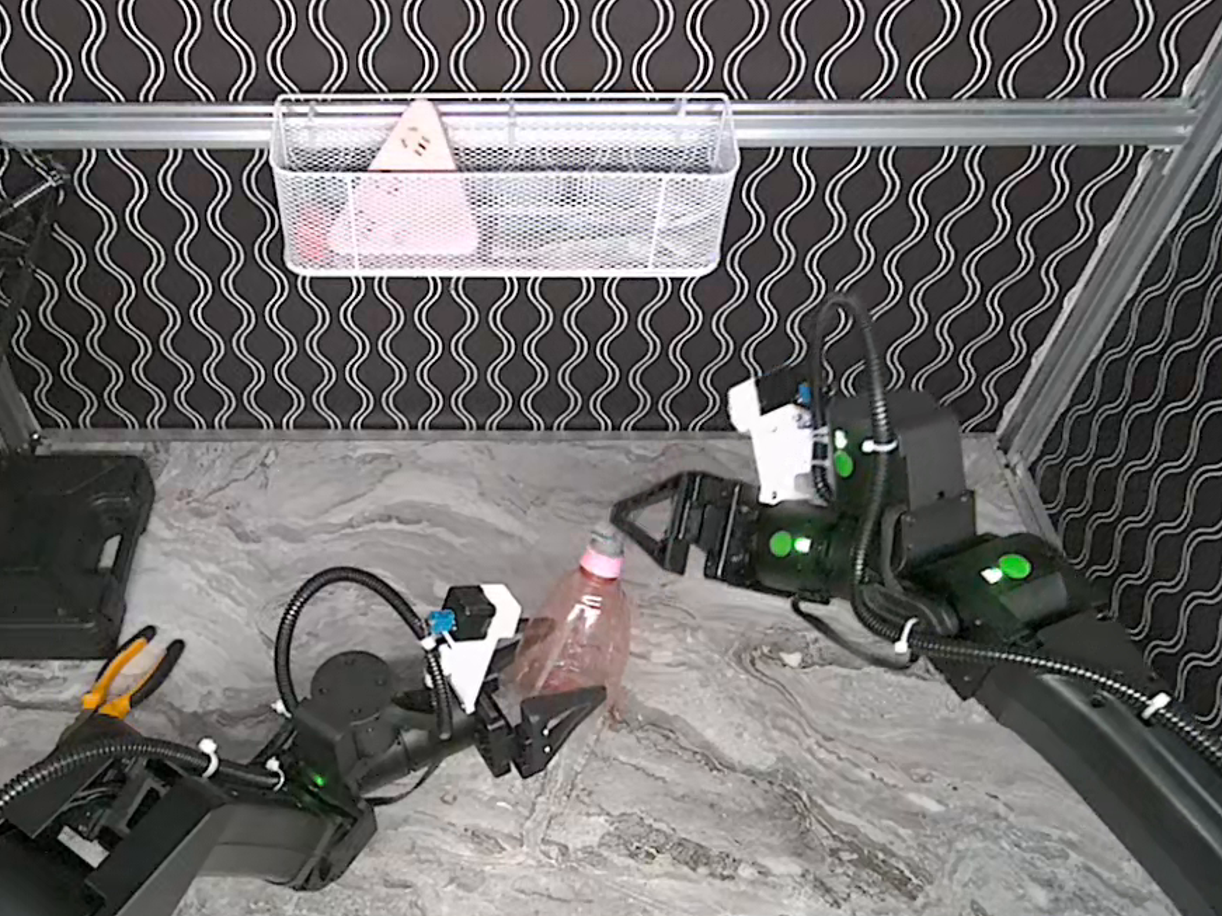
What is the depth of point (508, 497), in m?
1.176
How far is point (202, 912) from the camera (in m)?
0.885
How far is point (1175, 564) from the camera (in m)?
0.984
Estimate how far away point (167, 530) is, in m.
1.149
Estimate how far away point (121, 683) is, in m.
1.019
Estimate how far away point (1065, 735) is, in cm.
50.0
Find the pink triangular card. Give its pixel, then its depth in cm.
(413, 201), 89.9 cm
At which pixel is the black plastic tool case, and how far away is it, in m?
(28, 553), 1.058 m
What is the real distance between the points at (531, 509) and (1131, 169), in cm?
67.0
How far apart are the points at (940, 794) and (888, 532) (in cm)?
49.6
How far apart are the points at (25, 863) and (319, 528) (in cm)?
67.8
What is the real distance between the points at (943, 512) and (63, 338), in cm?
95.6
